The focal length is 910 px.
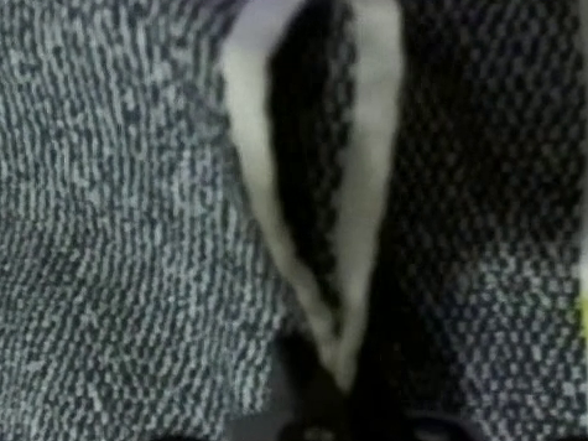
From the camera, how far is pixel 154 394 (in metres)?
0.193

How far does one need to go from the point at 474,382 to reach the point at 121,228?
7.5cm

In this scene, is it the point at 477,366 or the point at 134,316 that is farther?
the point at 134,316

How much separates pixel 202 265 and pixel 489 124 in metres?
0.058

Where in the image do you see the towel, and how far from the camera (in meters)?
[100, 206], 0.185 meters

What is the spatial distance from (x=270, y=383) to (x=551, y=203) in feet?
0.186

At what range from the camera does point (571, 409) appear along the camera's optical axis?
0.533 feet

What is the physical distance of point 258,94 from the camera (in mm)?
154

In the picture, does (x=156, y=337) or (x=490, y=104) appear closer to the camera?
(x=490, y=104)

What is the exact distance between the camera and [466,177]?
0.163m

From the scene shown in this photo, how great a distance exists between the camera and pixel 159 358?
19.1 cm

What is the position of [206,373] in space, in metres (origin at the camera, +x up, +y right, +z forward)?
(-0.031, -0.018, 0.184)

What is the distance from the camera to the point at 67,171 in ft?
0.610

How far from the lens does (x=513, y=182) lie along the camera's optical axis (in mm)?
161

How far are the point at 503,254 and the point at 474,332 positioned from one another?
0.050 feet

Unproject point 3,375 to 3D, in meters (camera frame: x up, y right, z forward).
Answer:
(-0.039, -0.073, 0.218)

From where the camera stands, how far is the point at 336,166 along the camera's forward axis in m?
0.159
